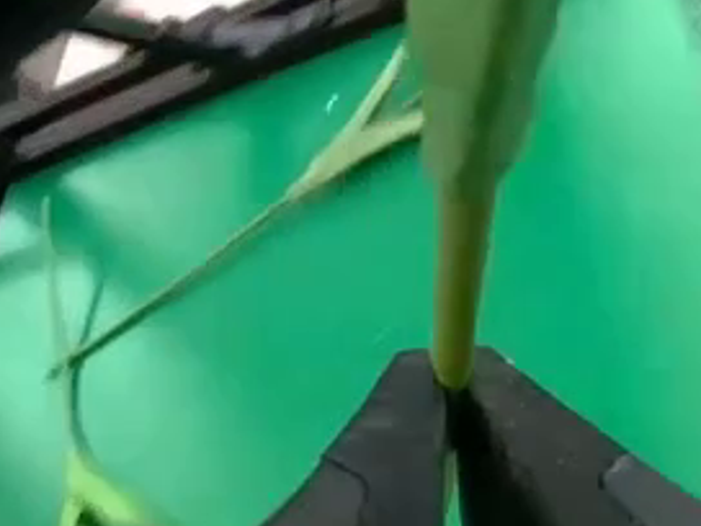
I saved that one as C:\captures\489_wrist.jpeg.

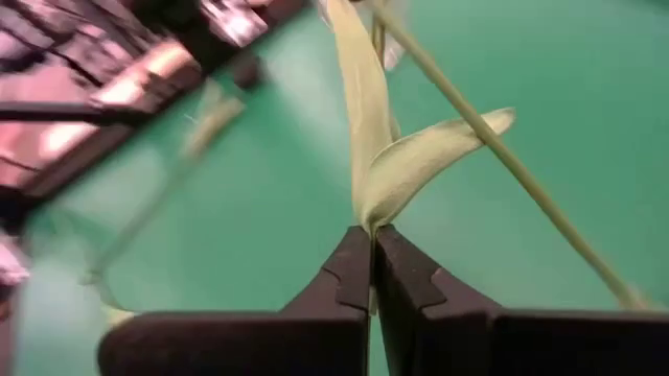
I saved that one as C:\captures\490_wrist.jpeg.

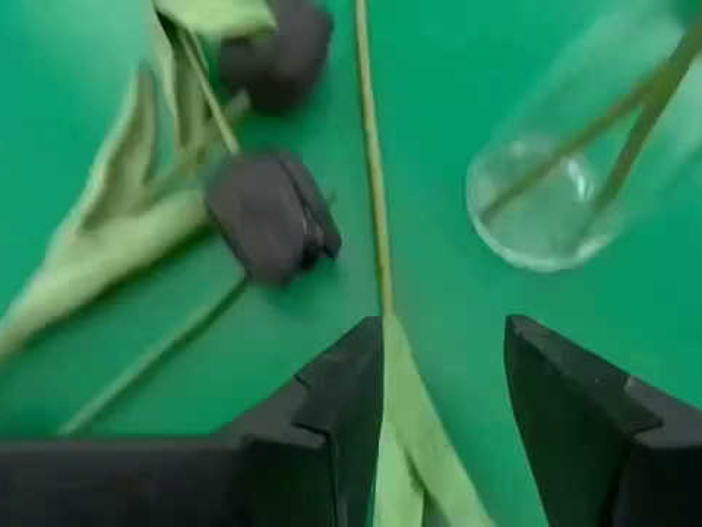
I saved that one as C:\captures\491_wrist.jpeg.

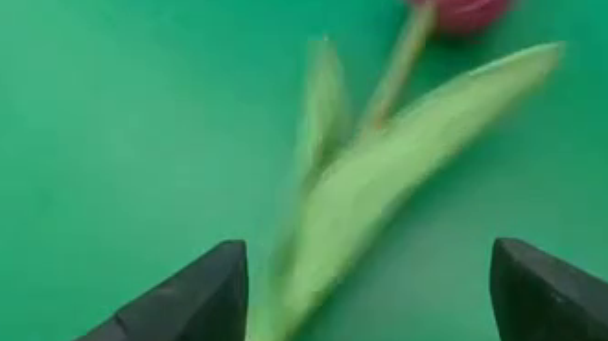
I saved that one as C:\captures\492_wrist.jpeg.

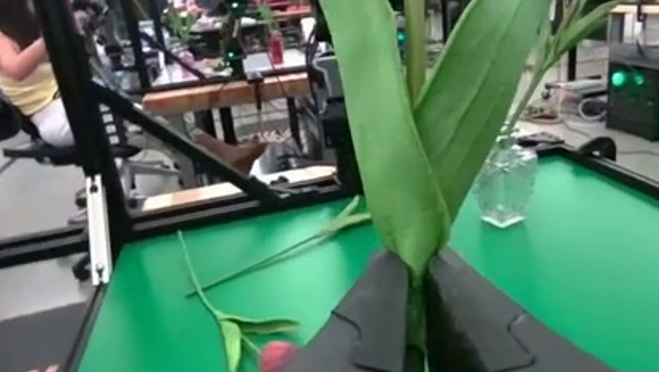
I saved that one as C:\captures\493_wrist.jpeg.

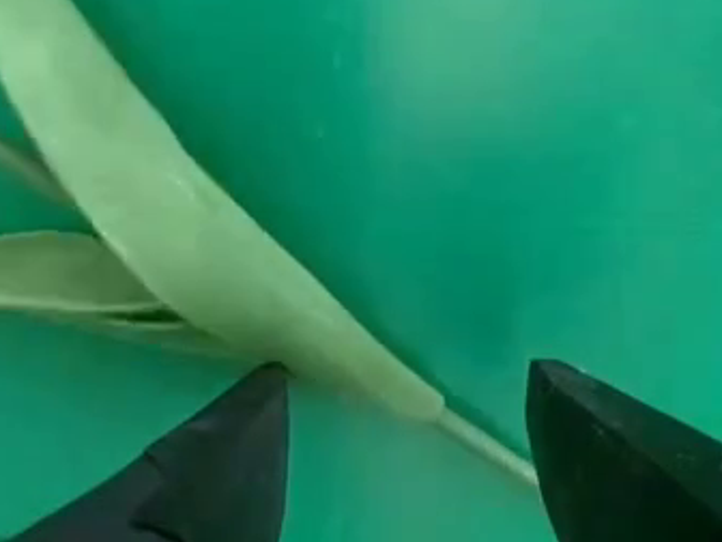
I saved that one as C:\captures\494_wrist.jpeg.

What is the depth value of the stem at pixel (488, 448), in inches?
5.2

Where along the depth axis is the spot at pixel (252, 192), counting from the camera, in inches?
4.4

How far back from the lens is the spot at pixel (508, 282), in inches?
4.8

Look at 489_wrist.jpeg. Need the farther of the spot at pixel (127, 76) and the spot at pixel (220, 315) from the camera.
spot at pixel (127, 76)

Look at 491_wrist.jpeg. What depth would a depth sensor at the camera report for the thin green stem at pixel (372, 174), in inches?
7.4

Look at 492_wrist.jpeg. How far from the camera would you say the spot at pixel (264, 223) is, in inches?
6.7

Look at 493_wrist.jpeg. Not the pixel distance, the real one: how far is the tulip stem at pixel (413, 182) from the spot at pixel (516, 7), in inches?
1.7

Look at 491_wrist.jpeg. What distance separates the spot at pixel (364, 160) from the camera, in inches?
7.5

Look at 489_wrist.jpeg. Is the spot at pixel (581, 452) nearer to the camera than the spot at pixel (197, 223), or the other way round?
spot at pixel (581, 452)

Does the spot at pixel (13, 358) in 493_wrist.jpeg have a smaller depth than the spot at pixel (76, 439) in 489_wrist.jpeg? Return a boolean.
False

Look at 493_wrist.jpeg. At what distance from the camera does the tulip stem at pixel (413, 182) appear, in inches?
4.1

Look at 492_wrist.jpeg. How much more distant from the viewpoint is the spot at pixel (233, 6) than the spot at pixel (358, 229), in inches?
1.2

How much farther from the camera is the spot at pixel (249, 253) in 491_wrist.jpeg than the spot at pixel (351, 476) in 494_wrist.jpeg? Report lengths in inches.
0.9

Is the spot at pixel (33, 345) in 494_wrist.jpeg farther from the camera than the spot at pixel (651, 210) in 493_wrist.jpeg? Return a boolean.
False

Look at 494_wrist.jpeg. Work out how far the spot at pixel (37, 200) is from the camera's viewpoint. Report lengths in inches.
4.2

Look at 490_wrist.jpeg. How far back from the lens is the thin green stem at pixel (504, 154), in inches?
10.8

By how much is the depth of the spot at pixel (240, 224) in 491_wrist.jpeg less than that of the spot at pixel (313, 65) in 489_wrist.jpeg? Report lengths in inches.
15.8

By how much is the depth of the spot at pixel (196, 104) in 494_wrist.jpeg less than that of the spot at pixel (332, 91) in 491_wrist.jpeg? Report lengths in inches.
3.6

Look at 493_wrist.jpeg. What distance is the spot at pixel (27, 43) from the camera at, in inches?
92.0

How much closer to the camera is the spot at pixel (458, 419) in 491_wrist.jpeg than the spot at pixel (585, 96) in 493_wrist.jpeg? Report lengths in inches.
161.2

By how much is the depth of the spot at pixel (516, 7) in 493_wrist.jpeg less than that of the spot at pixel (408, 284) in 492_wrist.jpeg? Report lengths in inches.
2.2

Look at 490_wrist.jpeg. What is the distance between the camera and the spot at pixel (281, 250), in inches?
12.2

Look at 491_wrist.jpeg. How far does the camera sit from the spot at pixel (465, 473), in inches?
6.3

